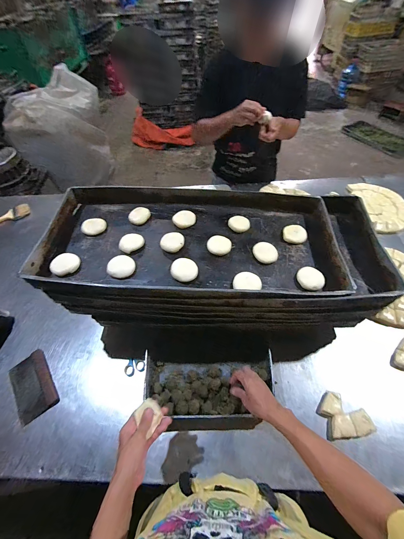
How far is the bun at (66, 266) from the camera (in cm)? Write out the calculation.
Endpoints: (49, 264), (80, 264)
Real span ≈ 8.5 cm
Apparent span = 80 - 49 = 31 px
Focal length ≈ 240 px
Distance = focal length * real span / apparent span = 240 * 8.5 / 31 = 65.8 cm
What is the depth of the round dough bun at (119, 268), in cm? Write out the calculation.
Endpoints: (106, 266), (135, 266)
Real span ≈ 7.9 cm
Apparent span = 135 - 106 = 29 px
Distance = focal length * real span / apparent span = 240 * 7.9 / 29 = 65.4 cm
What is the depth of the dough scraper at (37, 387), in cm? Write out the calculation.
Endpoints: (39, 349), (23, 426)
Real span ≈ 24.7 cm
Apparent span = sqrt((39 - 23)^2 + (426 - 349)^2) = 79 px
Distance = focal length * real span / apparent span = 240 * 24.7 / 79 = 75.0 cm
